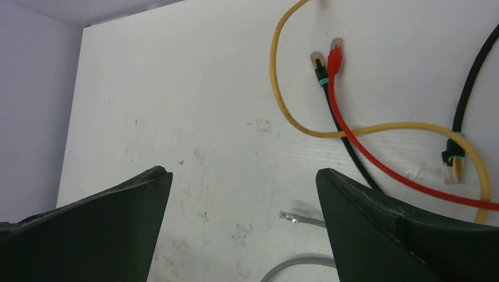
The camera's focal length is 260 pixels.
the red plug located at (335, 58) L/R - Right
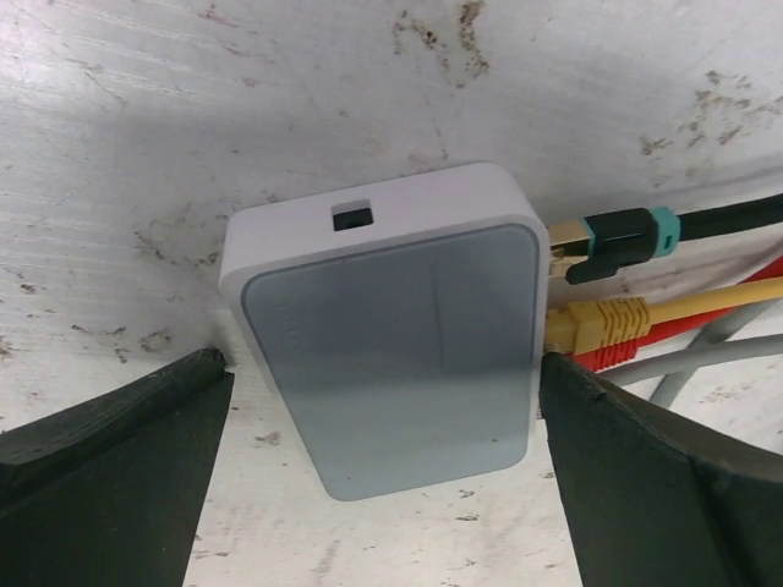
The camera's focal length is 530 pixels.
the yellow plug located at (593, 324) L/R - Right
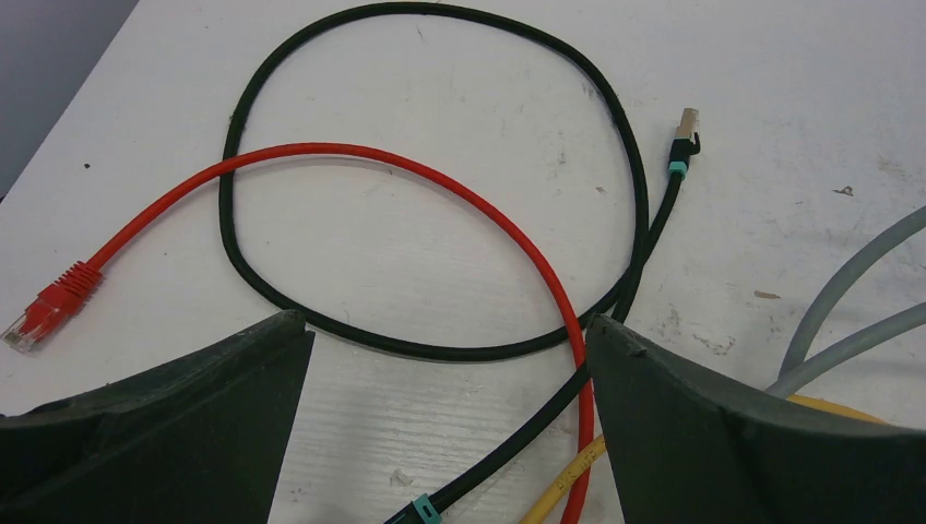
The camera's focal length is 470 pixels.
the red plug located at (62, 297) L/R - Left
